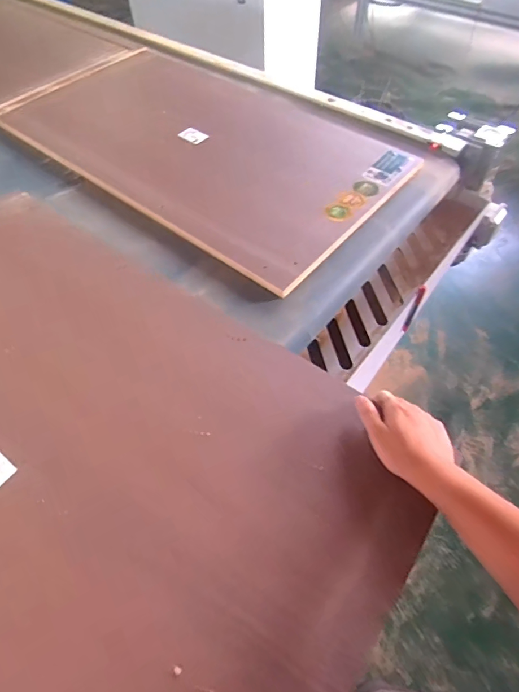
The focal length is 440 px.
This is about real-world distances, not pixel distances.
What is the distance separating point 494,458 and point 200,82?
1.525 metres

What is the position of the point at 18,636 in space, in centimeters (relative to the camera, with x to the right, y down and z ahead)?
(-23.7, 28.6, 43.8)

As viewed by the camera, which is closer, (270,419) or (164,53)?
(270,419)

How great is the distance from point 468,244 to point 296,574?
3.043 feet

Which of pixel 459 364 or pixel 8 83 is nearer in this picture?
pixel 8 83

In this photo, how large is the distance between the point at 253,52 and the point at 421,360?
146.5 cm

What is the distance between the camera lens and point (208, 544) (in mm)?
485

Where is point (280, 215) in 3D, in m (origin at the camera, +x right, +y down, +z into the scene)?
(0.040, -0.246, 0.814)

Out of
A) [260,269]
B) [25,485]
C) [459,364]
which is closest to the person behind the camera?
[25,485]

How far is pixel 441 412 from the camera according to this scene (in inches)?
64.86

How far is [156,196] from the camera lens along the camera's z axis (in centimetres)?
84.1

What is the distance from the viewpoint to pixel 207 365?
630 millimetres

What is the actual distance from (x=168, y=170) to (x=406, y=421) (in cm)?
67.0

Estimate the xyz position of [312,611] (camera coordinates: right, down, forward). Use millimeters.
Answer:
(53, 268, 450)

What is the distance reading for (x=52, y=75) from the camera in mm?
1139

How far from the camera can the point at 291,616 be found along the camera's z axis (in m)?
0.448

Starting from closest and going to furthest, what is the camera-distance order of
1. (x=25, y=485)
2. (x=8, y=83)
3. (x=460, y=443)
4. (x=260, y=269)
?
1. (x=25, y=485)
2. (x=260, y=269)
3. (x=8, y=83)
4. (x=460, y=443)

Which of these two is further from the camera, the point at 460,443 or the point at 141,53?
the point at 460,443

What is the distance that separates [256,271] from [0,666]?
585 millimetres

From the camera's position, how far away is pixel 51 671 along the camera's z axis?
0.422 m

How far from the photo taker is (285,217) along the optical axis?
0.808 m

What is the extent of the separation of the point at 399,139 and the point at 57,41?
42.20 inches

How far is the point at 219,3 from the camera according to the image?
5.628 ft
